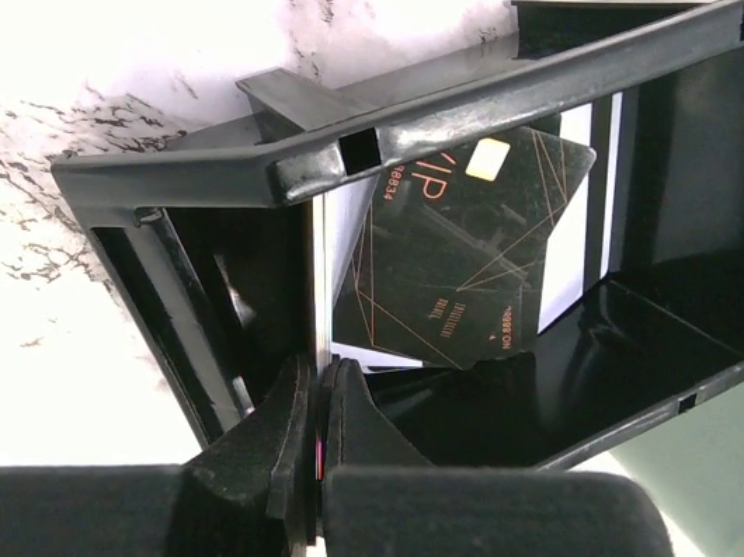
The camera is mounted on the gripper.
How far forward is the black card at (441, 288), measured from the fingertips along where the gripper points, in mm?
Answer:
about 32 mm
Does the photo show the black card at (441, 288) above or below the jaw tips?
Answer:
above
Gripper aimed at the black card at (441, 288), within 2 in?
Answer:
yep
